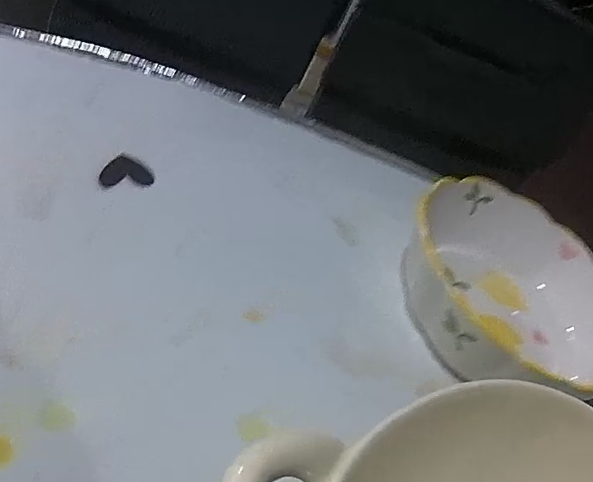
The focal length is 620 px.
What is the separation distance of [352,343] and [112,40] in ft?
2.23

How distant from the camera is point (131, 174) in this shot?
12.44 inches

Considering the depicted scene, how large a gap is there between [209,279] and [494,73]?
664 mm

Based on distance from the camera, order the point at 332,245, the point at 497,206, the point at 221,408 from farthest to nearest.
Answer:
the point at 497,206 → the point at 332,245 → the point at 221,408

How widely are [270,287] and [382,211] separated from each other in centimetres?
11.4

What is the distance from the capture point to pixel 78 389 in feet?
0.71

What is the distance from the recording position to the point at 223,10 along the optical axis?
74.4 centimetres

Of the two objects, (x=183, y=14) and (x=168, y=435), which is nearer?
(x=168, y=435)

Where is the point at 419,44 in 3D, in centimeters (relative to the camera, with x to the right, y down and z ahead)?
(15.8, -26.5, 78.3)

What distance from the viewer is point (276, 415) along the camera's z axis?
24.5 cm

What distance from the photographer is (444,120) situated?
86.0cm

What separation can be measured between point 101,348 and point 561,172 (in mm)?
1787

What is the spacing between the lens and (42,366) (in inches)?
8.58

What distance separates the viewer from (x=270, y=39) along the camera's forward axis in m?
0.75

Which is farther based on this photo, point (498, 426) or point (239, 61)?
point (239, 61)

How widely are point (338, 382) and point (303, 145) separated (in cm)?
18.0

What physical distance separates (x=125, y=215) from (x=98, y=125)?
0.247 ft

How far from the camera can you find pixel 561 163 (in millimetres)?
1752

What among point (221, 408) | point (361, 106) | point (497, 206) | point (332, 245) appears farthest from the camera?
point (361, 106)

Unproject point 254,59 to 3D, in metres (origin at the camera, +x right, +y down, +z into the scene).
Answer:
(-0.052, -0.236, 0.772)

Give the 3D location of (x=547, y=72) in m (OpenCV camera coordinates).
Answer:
(0.347, -0.254, 0.807)

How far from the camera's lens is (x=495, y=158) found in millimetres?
905

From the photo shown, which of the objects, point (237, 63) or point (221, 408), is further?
point (237, 63)
